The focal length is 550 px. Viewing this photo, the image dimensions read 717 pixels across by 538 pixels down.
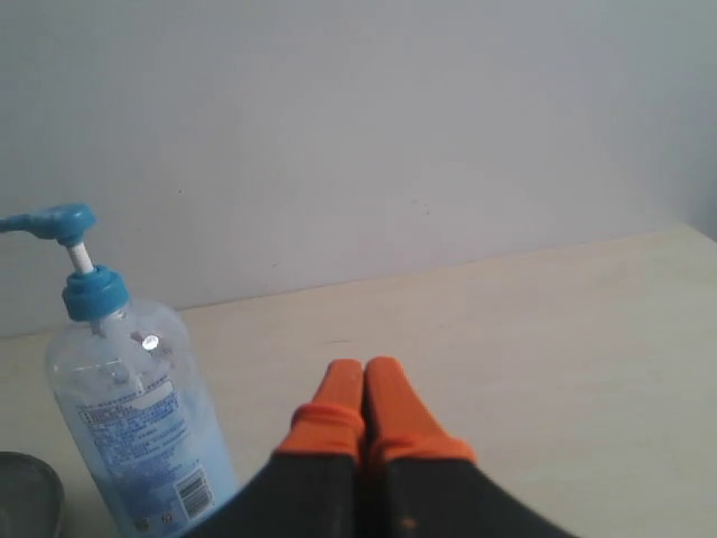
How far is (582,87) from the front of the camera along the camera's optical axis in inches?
25.53

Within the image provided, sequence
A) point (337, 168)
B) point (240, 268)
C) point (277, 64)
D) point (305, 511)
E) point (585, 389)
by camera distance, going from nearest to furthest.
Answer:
1. point (305, 511)
2. point (585, 389)
3. point (277, 64)
4. point (337, 168)
5. point (240, 268)

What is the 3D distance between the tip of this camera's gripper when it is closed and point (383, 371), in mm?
16

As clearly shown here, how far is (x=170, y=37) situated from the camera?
1.994 feet

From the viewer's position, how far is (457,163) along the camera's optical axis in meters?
0.68

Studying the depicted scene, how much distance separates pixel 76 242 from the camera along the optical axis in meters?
0.32

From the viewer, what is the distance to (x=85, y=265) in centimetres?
33.3

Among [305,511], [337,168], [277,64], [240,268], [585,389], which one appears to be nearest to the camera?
[305,511]

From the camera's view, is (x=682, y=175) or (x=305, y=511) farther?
(x=682, y=175)

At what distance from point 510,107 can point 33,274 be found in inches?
24.99

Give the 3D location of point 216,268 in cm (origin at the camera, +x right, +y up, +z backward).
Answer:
(-18.5, -2.9, -73.2)

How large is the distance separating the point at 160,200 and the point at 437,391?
1.349ft

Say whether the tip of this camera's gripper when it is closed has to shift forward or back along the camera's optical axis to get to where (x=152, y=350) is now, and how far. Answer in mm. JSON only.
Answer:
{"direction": "forward", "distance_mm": 222}

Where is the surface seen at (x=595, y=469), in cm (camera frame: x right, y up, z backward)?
(17.5, -16.3, -40.8)

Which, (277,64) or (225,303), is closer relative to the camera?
(277,64)

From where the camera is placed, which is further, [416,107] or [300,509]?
[416,107]

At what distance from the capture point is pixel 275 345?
2.074 ft

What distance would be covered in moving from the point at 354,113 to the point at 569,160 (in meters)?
0.27

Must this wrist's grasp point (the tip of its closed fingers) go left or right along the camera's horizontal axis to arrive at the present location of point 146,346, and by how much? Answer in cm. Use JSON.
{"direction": "left", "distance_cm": 13.0}

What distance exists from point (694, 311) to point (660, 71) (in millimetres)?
280

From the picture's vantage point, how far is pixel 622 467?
0.41 metres

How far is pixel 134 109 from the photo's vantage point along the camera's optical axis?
64.0cm

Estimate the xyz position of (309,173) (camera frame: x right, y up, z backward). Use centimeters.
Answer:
(-5.7, 9.1, -68.1)

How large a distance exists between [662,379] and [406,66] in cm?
40.9

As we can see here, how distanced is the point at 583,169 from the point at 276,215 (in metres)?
0.39

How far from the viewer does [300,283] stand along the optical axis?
0.74m

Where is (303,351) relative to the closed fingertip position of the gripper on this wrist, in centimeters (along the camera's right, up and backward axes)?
(-6.0, -8.2, -49.1)
